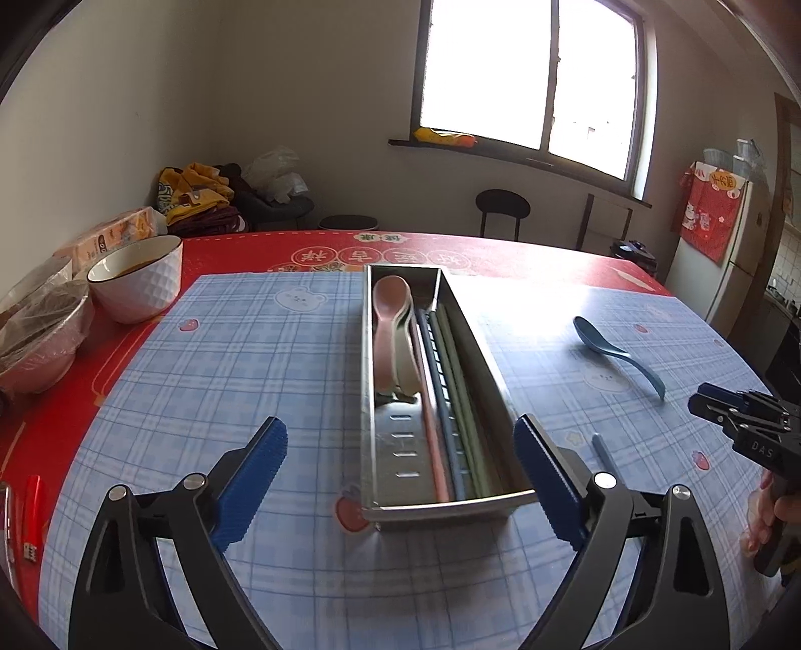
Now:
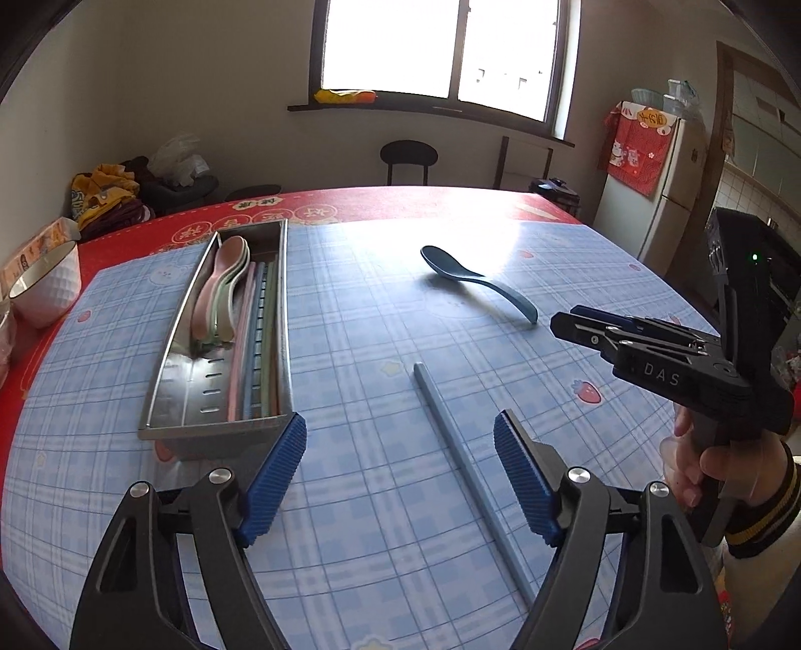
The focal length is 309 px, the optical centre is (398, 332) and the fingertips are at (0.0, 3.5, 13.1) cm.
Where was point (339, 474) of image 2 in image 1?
[552, 536]
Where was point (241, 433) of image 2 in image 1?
[481, 513]
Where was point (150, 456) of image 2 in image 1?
[331, 524]
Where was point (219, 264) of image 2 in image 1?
[381, 304]
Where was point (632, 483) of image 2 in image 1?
[727, 532]
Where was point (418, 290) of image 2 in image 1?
[574, 361]
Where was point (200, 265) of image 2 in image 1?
[367, 302]
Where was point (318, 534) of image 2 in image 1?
[539, 593]
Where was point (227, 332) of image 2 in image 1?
[412, 385]
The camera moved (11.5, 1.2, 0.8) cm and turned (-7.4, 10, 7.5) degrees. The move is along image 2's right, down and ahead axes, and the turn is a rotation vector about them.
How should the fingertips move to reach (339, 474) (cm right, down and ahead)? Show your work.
Same point in image 1: (552, 536)
Lens distortion: too large to triangulate
Depth by eye ≈ 16.2 cm
Right of the camera ≈ -3.4 cm
Down from the camera ≈ 8.1 cm
From the fingertips = (right, down, depth) - fingertips = (-3.4, 8.1, 16.2) - (0.0, 3.5, 13.1) = (-3.4, 4.6, 3.1) cm
Between the fingers? no
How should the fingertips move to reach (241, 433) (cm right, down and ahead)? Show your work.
Same point in image 1: (481, 513)
Lens distortion: too large to triangulate
Depth by eye ≈ 13.5 cm
Right of the camera ≈ -7.9 cm
Down from the camera ≈ 5.1 cm
From the fingertips = (right, down, depth) - fingertips = (-7.9, 5.1, 13.5) - (0.0, 3.5, 13.1) = (-7.9, 1.6, 0.4) cm
Between the fingers? no
